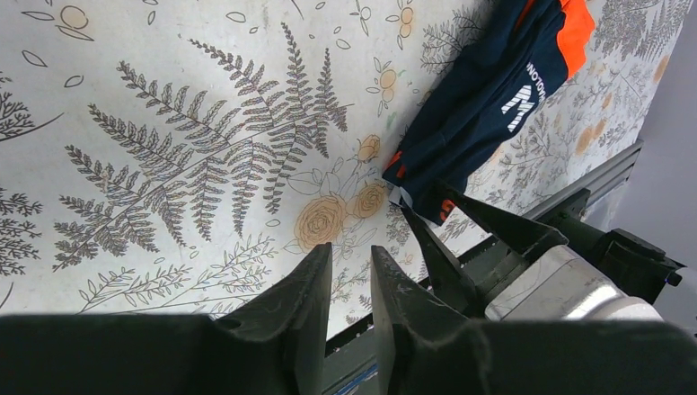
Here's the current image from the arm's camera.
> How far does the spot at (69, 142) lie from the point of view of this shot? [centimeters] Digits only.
14.8
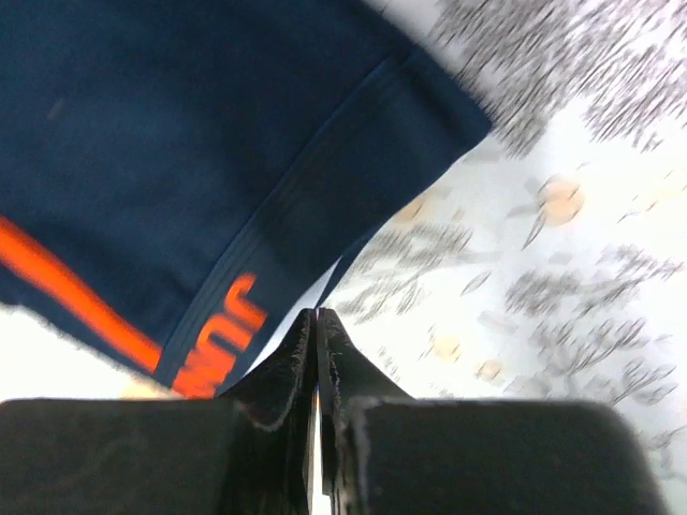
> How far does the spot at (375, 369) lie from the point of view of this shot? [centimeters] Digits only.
9.4
